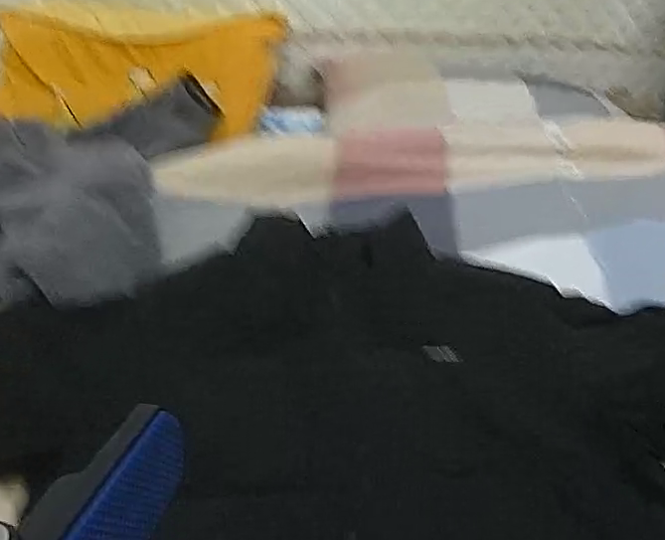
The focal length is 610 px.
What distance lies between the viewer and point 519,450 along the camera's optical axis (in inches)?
18.66

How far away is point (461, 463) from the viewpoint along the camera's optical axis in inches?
18.19

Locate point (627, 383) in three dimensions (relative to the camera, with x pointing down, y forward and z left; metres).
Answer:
(0.111, 0.523, -0.274)

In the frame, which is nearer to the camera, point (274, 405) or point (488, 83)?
point (274, 405)

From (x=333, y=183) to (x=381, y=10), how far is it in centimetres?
52.4

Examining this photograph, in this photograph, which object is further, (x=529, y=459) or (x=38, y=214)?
(x=38, y=214)

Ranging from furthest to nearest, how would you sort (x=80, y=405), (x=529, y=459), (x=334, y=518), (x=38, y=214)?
1. (x=38, y=214)
2. (x=80, y=405)
3. (x=529, y=459)
4. (x=334, y=518)

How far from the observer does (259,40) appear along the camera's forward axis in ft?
3.680

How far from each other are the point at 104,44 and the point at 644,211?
103.4cm

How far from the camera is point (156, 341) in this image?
1.931ft

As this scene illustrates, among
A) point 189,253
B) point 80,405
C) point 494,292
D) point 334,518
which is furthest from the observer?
point 189,253

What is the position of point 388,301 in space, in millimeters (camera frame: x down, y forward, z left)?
(33, 628, -57)

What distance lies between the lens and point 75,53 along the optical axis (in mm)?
1105

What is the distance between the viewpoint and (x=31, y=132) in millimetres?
948

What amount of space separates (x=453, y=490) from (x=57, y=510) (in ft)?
1.316

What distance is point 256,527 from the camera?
41.7cm

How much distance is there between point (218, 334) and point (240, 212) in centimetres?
30.4

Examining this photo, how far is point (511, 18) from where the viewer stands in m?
1.212

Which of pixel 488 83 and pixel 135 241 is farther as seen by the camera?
pixel 488 83

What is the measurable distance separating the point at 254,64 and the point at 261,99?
7.1 cm

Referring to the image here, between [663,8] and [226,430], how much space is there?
4.367ft

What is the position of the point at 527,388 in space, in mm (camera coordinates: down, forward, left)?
(110, 532, -175)

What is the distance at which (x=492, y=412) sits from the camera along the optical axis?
1.670ft
